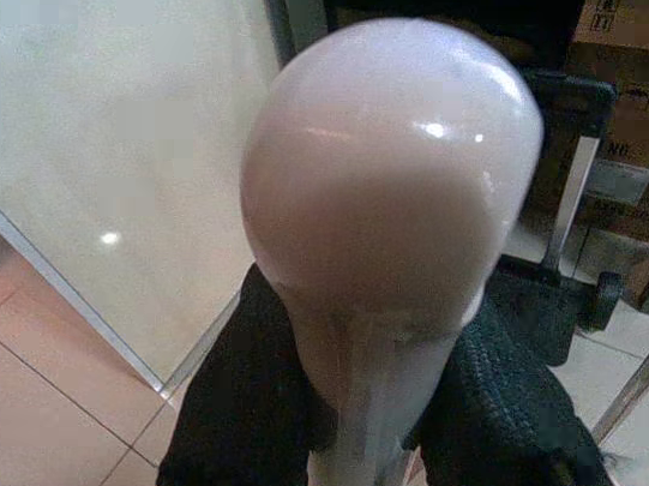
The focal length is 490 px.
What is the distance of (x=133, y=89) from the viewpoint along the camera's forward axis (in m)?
0.656

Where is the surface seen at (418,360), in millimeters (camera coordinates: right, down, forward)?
(12, 14, 60)

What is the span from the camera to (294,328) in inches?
2.48

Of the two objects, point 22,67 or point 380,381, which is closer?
point 380,381

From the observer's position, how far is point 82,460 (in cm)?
83.2

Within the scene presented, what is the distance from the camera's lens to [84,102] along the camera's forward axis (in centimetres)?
60.5

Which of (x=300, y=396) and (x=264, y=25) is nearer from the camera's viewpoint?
(x=300, y=396)

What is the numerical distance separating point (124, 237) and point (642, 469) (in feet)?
2.746

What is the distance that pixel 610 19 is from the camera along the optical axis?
65.5cm

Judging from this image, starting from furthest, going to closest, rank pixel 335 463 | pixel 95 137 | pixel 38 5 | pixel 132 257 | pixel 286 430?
pixel 132 257 → pixel 95 137 → pixel 38 5 → pixel 335 463 → pixel 286 430

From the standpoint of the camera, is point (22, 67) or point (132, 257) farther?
point (132, 257)

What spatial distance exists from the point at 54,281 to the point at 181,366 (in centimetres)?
33.8

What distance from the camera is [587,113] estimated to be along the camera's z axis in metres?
0.602

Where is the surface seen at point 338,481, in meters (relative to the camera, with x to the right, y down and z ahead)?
(0.002, 0.041, 0.084)

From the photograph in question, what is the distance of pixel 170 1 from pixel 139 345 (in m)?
0.542

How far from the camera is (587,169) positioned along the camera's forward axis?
2.181 feet

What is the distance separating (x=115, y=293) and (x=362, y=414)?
75.5cm

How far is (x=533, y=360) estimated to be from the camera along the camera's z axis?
0.065 m

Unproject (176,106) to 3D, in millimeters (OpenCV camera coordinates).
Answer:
(-223, -207, 727)

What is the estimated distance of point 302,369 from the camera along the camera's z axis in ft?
0.213

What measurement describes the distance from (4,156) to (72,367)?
1.767 feet

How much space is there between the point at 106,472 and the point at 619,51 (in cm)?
105.2

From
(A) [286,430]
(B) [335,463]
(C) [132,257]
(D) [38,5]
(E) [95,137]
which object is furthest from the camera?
(C) [132,257]
